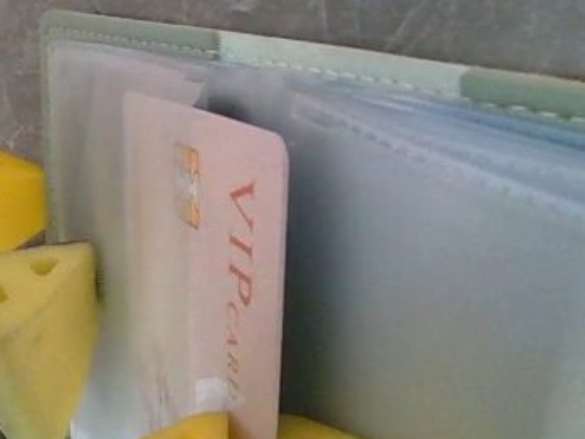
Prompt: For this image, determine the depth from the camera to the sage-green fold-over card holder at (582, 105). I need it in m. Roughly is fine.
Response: approximately 0.07 meters

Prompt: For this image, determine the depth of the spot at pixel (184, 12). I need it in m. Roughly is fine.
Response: approximately 0.11 meters

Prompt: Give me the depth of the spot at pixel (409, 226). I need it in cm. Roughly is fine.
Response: approximately 8 centimeters

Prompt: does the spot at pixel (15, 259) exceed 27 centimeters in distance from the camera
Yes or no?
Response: no

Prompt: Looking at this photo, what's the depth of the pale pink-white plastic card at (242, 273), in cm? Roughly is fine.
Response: approximately 9 centimeters

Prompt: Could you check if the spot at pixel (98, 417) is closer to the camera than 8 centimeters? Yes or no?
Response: no

